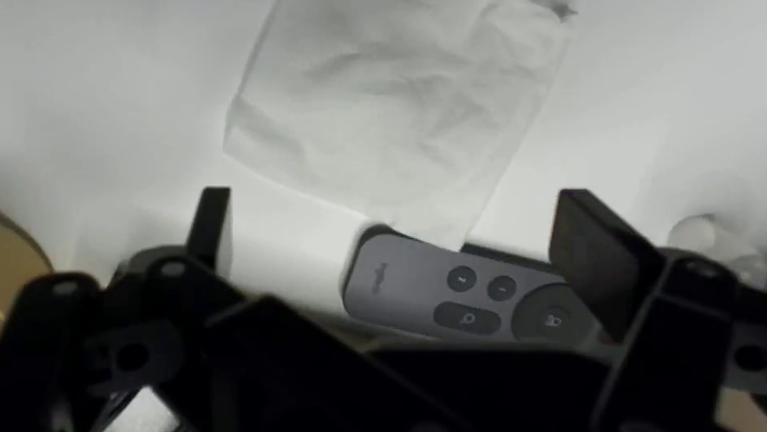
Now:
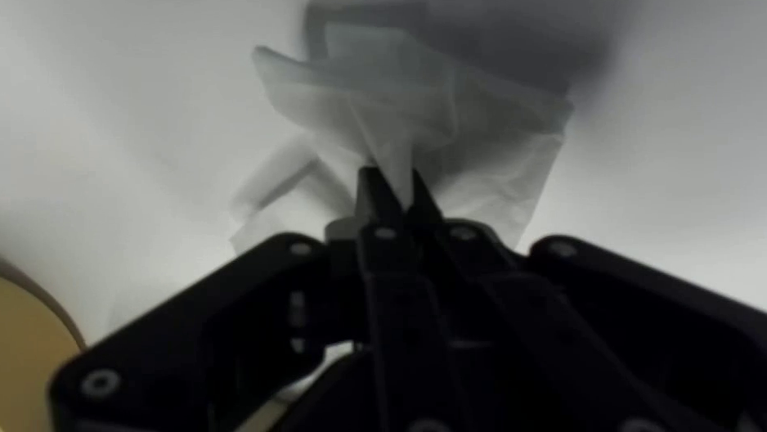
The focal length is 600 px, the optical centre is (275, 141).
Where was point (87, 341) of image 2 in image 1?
[55, 265]
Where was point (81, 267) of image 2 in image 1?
[52, 201]
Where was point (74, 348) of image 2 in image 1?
[44, 269]
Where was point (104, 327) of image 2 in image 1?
[72, 254]
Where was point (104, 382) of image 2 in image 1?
on the gripper
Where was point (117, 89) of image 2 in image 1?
[88, 49]
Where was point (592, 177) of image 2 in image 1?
[426, 98]
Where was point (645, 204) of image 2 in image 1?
[460, 114]
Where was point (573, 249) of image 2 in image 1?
on the gripper
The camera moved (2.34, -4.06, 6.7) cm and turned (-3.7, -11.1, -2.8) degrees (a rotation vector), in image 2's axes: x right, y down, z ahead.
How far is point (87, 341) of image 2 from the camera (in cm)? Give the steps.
In image 1: (55, 265)
Lens distortion: small
Corrected for the turn = (55, 265) rotated by (3.7, 11.1, 2.8) degrees = (177, 212)
Shift in y = 212 - 341 = -129 px
Pixels from centre = 212 - 141 = 71 px
Depth = (focal length · move down - pixels from centre · move ahead) / shift = (600 · (-4.06) - 71 · 6.7) / (-129) = (-2436 - 475.7) / (-129) = -2911.7 / (-129) = 22.6 cm
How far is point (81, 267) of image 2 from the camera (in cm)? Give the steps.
In image 1: (52, 201)
Lens distortion: small
Corrected for the turn = (52, 201) rotated by (3.7, 11.1, 2.8) degrees = (176, 152)
Shift in y = 152 - 267 = -115 px
Pixels from centre = 152 - 141 = 11 px
Depth = (focal length · move down - pixels from centre · move ahead) / shift = (600 · (-4.06) - 11 · 6.7) / (-115) = (-2436 - 73.7) / (-115) = -2509.7 / (-115) = 21.8 cm
